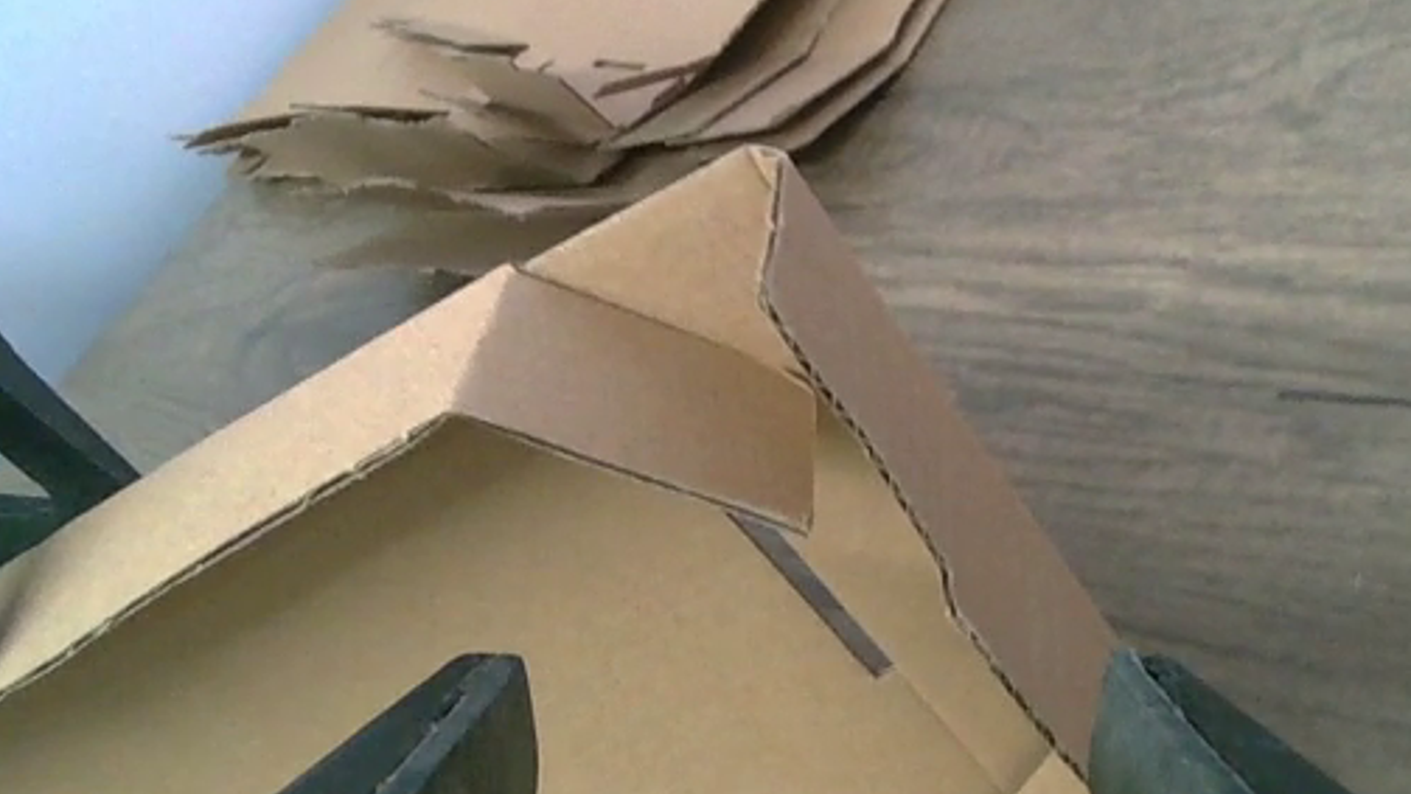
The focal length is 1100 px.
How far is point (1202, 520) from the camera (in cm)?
20.5
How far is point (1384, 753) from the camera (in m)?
0.166
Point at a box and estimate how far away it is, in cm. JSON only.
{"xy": [660, 464], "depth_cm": 11.3}
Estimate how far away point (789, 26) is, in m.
0.396
